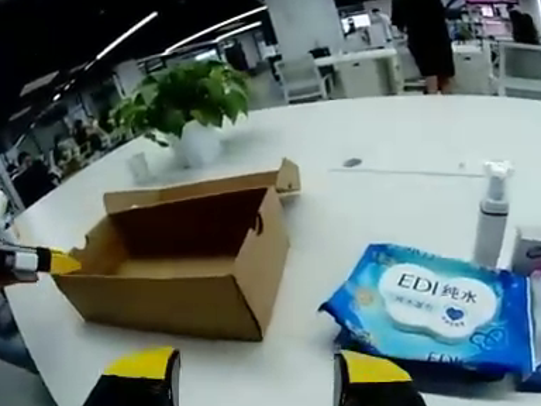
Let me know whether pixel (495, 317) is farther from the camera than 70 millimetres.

Yep

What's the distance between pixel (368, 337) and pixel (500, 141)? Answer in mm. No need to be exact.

545 millimetres

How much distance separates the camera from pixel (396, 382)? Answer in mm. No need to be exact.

76 millimetres

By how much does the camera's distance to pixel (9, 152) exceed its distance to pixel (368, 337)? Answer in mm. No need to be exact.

3741 millimetres

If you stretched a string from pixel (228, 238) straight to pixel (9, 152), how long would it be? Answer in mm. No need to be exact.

6084 millimetres

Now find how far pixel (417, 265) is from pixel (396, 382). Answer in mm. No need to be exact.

202 millimetres

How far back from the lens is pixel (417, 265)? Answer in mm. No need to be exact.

252 millimetres

